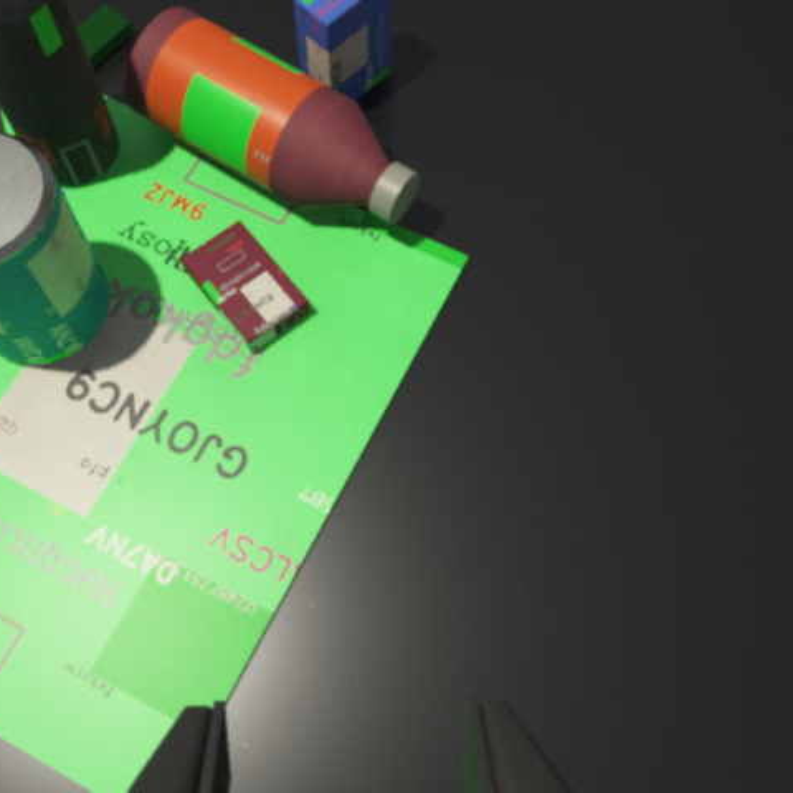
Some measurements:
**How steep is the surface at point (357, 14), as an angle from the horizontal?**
around 89 deg

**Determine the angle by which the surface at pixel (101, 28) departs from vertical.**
around 90 deg

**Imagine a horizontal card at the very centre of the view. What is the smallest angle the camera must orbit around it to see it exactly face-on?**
around 22 deg

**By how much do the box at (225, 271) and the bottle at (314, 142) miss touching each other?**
around 2 cm

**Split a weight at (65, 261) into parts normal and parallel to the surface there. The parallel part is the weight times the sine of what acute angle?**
around 90 deg

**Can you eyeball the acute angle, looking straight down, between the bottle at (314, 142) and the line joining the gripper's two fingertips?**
around 35 deg

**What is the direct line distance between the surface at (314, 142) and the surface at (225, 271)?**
around 8 cm

